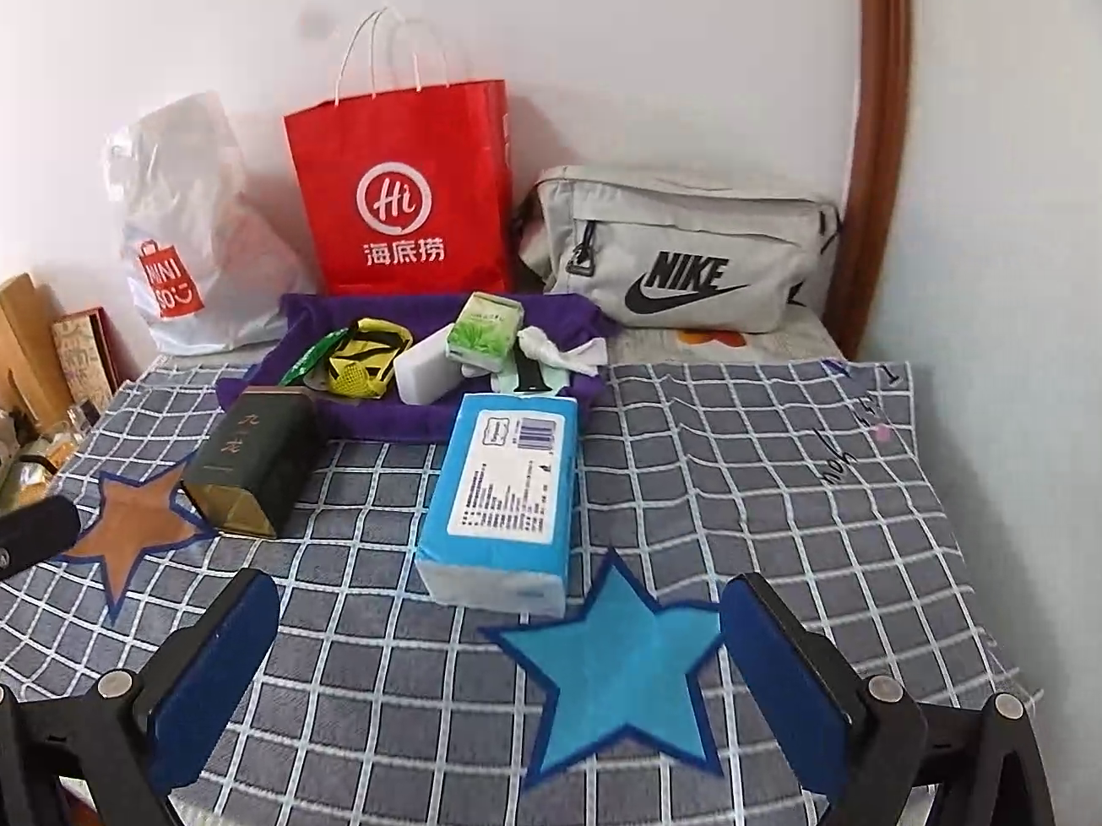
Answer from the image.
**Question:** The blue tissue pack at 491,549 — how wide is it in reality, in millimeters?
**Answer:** 89

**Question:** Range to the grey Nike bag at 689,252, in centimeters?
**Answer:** 51.5

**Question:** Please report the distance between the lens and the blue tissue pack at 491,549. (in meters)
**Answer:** 0.301

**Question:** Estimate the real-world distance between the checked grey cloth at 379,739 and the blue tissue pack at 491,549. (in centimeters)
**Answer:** 13.8

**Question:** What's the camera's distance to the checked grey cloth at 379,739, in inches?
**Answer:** 10.4

